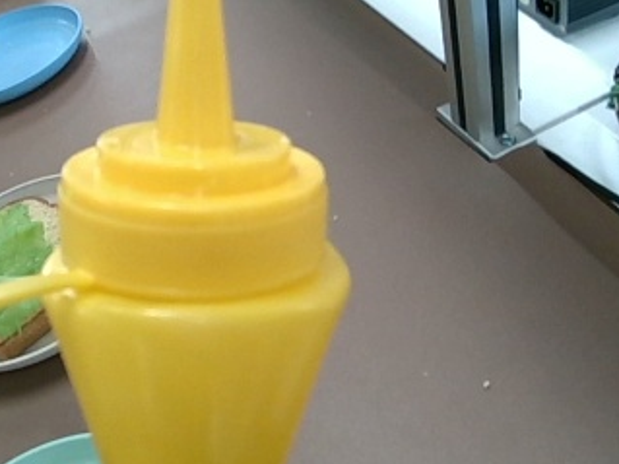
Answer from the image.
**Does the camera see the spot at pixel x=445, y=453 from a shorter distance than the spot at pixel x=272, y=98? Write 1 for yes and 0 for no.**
1

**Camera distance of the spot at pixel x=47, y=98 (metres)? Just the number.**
0.786

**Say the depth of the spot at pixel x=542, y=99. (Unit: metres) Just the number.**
0.630

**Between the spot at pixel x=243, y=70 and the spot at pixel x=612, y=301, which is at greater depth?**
spot at pixel x=243, y=70

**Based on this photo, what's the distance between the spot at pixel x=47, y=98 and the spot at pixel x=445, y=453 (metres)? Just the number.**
0.572

